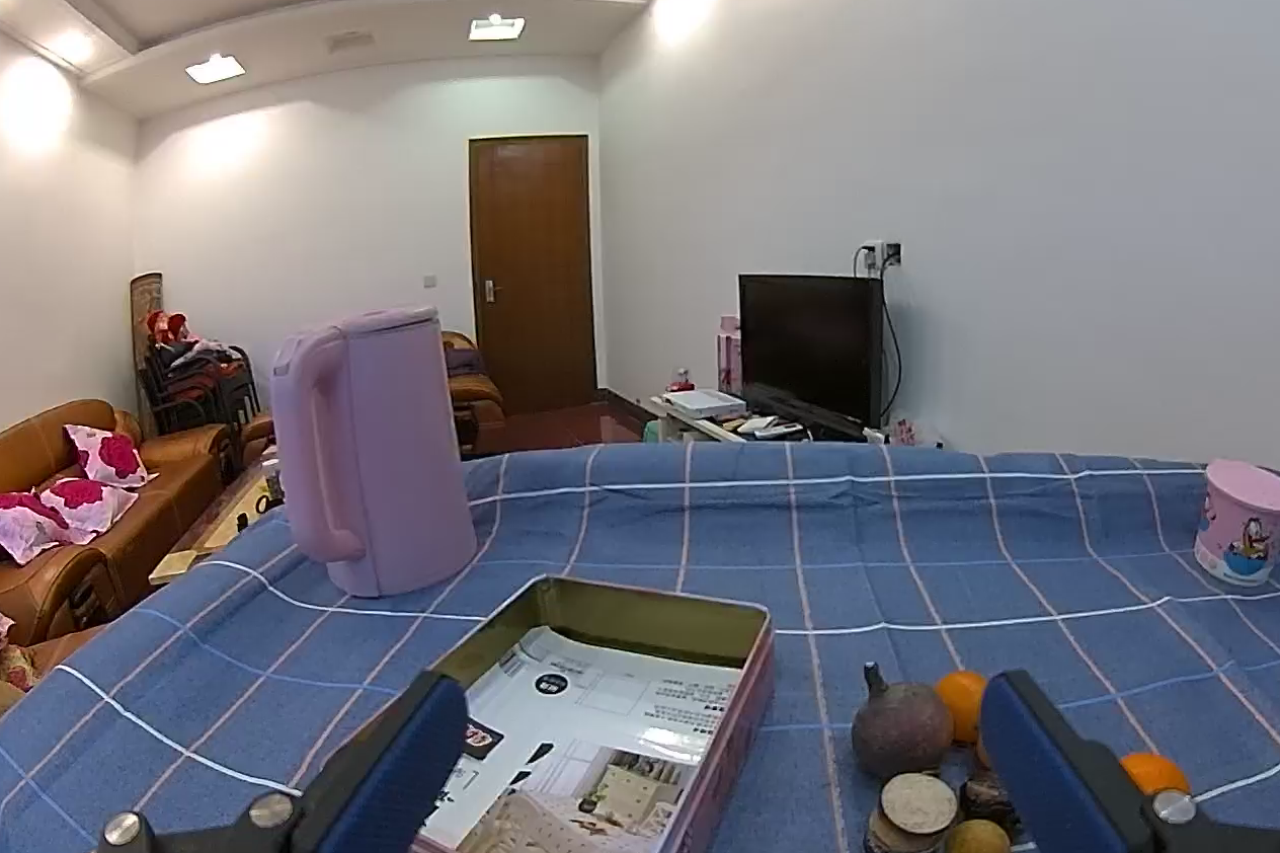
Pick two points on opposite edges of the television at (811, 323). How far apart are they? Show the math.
Physical size ≈ 44.4 cm
Edges: (811, 276), (811, 409)
Size in the image = 409 - 276 = 133 px
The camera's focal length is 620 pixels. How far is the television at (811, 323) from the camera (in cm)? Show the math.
Depth = focal length * physical size / size in the image = 620 * 44.4 / 133 = 207.0 cm
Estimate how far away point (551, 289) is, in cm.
423.5
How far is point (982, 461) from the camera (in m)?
0.533
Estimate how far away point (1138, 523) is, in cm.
48.8
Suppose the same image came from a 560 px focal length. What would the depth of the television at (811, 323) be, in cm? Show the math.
Depth = focal length * physical size / size in the image = 560 * 44.4 / 133 = 186.9 cm
